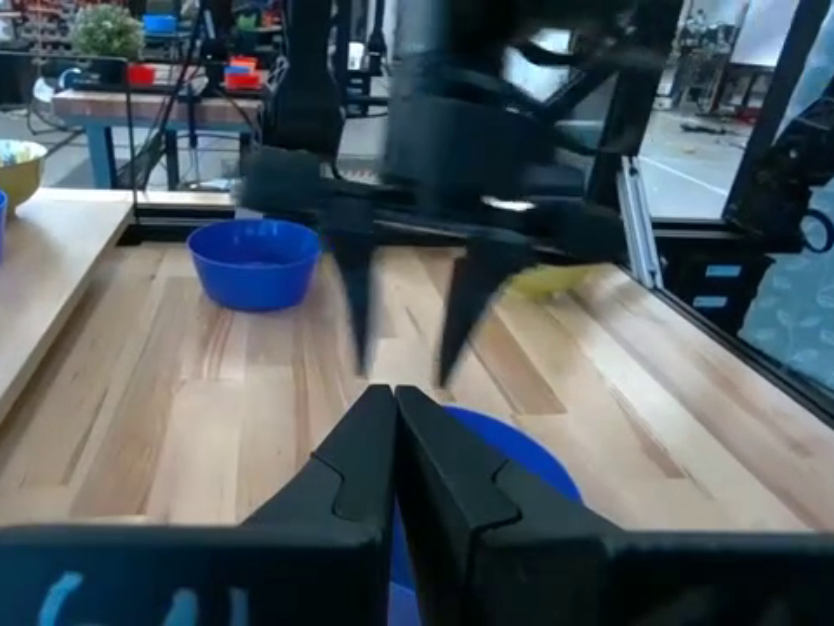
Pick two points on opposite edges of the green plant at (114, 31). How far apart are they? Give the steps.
Physical span ≈ 18.6 cm
Edges: (74, 27), (143, 35)
Span in the image = √((143 − 74)² + (35 − 27)²) = 69 px
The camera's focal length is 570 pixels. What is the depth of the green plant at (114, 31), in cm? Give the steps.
Depth = focal length × physical span ÷ span in the image = 570 × 18.6 ÷ 69 = 153.7 cm
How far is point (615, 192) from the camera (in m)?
0.645
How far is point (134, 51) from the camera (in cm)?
164.7
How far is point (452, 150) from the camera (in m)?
0.227
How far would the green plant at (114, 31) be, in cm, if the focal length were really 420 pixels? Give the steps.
Depth = focal length × physical span ÷ span in the image = 420 × 18.6 ÷ 69 = 113.2 cm
